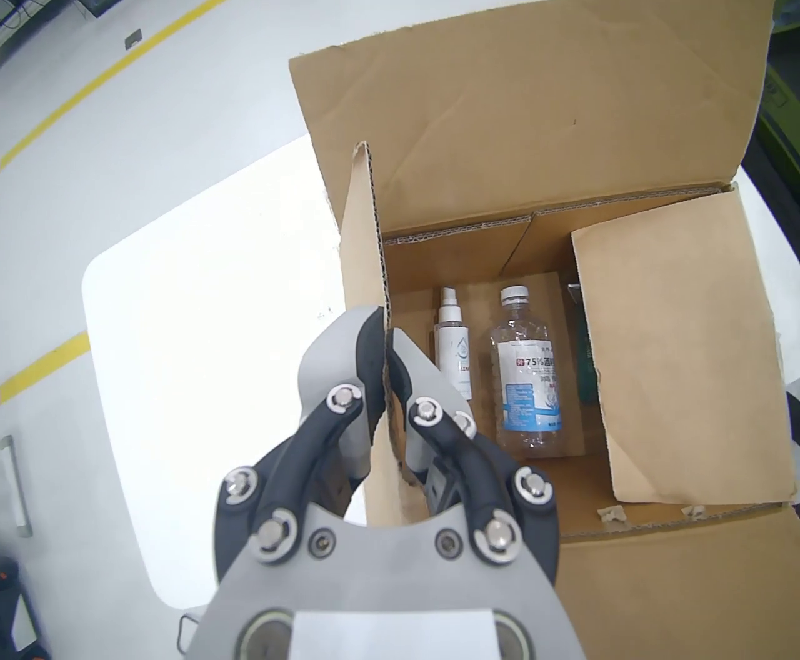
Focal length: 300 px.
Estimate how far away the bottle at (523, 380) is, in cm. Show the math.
True size: about 17.1 cm
Edge pixels: (515, 286), (531, 457)
Size in the image = sqrt((531 - 515)^2 + (457 - 286)^2) = 172 px
Distance from the camera = focal length * true size / size in the image = 300 * 17.1 / 172 = 29.8 cm
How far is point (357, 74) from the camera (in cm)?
17.5
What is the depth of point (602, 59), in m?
0.164
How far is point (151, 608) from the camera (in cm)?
101.2
